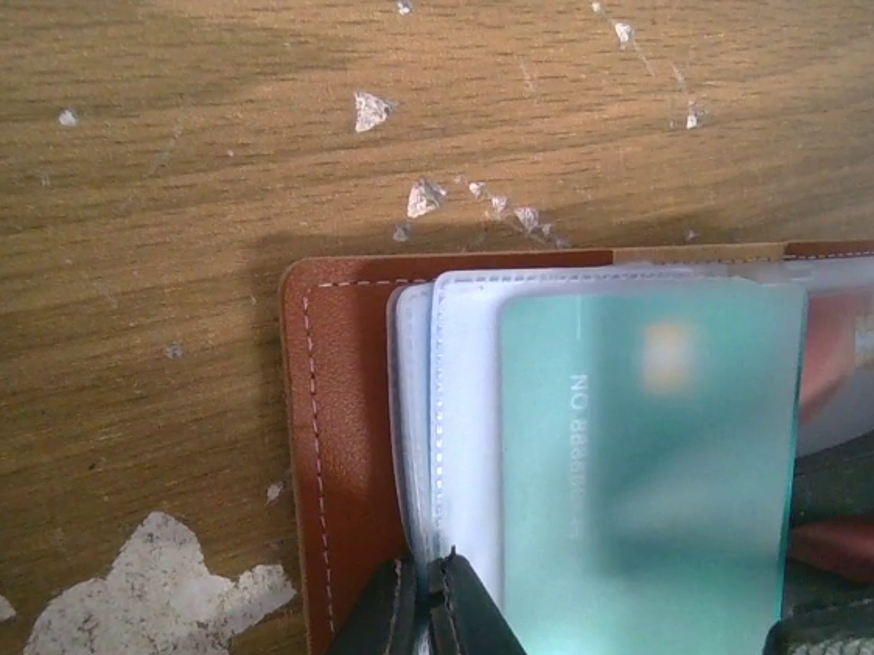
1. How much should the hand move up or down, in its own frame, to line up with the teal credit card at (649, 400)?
Move 0.026 metres up.
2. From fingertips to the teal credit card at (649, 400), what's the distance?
Around 0.048 metres to the teal credit card.
